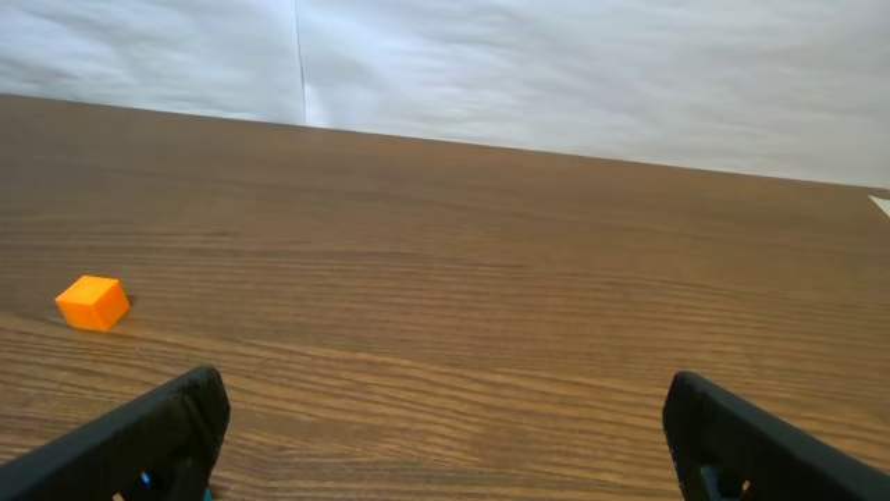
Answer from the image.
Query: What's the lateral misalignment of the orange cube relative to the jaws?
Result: Left 9.3 in.
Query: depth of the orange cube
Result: 11.9 in.
